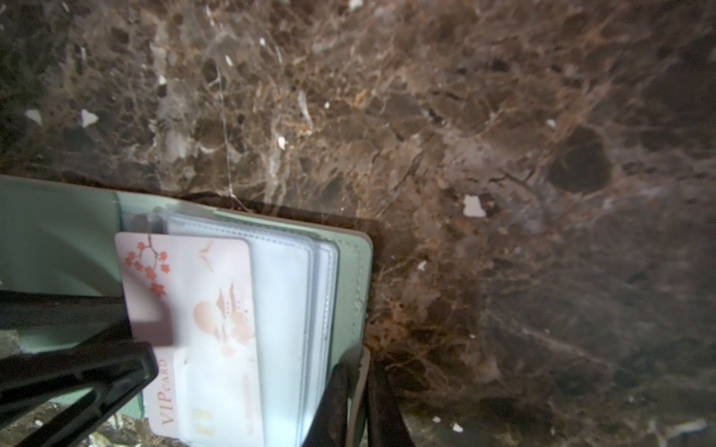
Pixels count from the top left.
For alignment with the gold chip @ (x=202, y=420), is a rightward move of the end effector required? Return a boolean. False
Give the sideways, vertical and forward/back distances from the fingertips to the holder @ (x=351, y=271). About 0.0 centimetres to the left, 3.7 centimetres up and 1.0 centimetres forward.
Vertical offset of the gold chip @ (x=202, y=420) w.r.t. gripper axis, tool frame. The gold chip @ (x=202, y=420) is 2.7 centimetres down.
